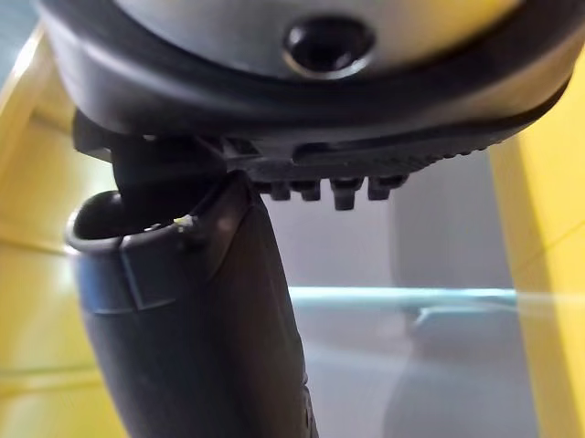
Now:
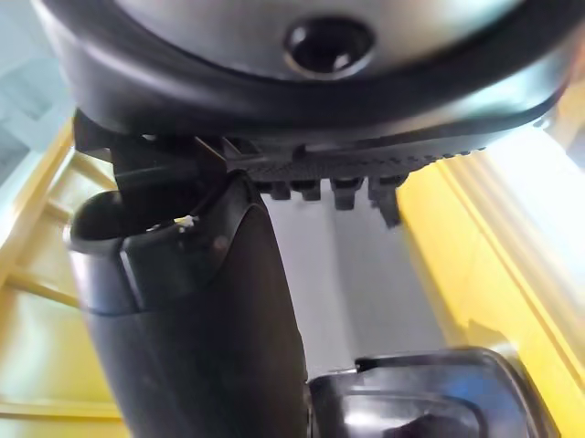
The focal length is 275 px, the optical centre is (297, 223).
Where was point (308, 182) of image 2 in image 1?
on the gripper
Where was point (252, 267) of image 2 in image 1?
on the gripper
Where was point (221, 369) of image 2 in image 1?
on the gripper
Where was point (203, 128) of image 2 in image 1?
on the gripper
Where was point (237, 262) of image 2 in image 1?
on the gripper
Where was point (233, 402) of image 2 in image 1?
on the gripper
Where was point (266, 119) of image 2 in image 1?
on the gripper
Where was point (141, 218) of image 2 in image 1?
on the gripper
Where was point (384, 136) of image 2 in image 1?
on the gripper
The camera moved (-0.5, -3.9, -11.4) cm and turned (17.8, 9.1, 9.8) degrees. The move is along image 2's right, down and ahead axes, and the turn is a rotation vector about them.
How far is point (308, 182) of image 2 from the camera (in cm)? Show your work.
Match in image 1: it moves with the camera, so can't triangulate
Estimated depth ≈ 11.6 cm
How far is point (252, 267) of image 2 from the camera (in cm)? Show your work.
Match in image 1: it moves with the camera, so can't triangulate
Estimated depth ≈ 6.7 cm
